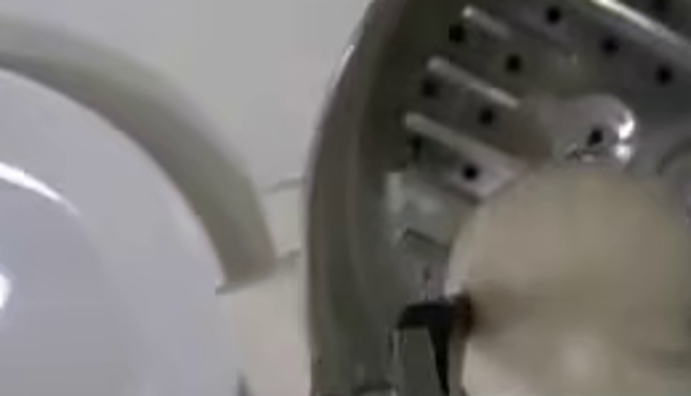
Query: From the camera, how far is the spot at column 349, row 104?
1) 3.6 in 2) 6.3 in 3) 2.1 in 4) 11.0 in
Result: 4) 11.0 in
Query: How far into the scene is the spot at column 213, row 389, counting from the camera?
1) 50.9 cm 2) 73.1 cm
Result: 1) 50.9 cm
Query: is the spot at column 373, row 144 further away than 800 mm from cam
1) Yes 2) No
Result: 2) No
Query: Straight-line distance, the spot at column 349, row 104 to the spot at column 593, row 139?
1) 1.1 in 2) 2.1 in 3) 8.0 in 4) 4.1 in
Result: 4) 4.1 in
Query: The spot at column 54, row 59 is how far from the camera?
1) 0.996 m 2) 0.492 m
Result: 2) 0.492 m
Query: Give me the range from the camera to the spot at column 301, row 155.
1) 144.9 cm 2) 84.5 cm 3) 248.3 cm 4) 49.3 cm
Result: 4) 49.3 cm
